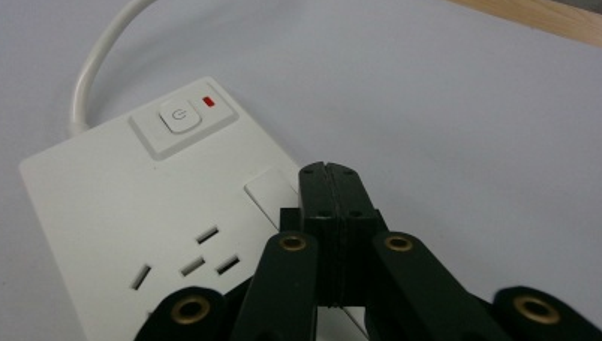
How much further from the camera does pixel 193,133 appear to be than pixel 348,183?
1. 37 millimetres
2. 8 millimetres
3. 17 millimetres
4. 81 millimetres
1
please estimate depth for pixel 363,11
1. 493 millimetres
2. 229 millimetres
3. 1061 millimetres
2
depth from camera for pixel 147,246
1. 104 millimetres
2. 52 millimetres
1
